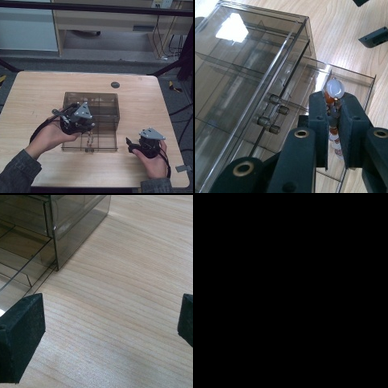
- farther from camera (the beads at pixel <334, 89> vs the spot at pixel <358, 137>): The beads at pixel <334, 89>.
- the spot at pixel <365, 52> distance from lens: 28.5 cm.
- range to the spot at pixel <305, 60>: 24.5 cm.
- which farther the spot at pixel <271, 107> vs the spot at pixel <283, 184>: The spot at pixel <271, 107>.
